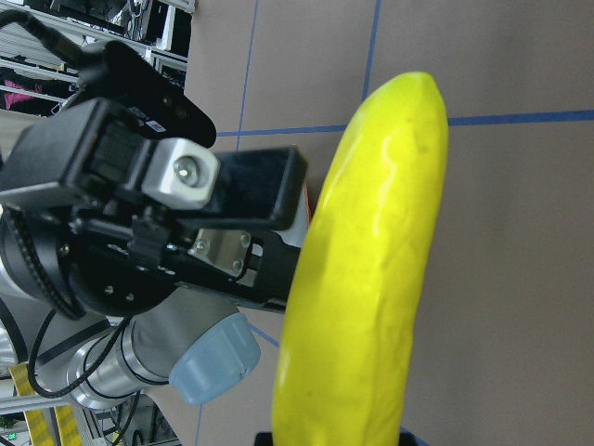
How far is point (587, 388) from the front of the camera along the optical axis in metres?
0.39

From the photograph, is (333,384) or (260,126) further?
(260,126)

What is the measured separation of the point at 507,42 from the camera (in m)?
0.48

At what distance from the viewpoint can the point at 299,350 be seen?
134mm

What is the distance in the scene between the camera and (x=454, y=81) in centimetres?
53.7

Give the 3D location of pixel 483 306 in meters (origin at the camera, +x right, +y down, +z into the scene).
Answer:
(0.210, 0.096, 0.484)

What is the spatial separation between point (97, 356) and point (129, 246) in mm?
314

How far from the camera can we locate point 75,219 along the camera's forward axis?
0.17m

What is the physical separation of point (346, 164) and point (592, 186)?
14.74 inches

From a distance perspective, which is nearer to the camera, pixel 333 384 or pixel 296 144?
pixel 333 384

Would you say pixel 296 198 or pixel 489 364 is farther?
pixel 489 364

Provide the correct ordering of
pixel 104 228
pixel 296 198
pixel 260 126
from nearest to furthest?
pixel 296 198
pixel 104 228
pixel 260 126

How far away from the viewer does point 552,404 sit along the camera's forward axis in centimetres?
41.7

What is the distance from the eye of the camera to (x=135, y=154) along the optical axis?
129mm

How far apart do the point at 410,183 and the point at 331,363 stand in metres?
0.06

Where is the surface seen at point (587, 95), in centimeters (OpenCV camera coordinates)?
(28.2, -12.2, 41.3)

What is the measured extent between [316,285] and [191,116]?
160 mm

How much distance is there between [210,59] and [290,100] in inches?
17.74

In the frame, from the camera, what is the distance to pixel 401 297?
0.417 feet

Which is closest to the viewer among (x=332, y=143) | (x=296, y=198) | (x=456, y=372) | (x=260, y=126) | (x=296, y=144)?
(x=296, y=198)

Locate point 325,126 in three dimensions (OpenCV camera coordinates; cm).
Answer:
(4.8, -16.4, 74.0)

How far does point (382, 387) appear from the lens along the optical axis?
0.416 ft
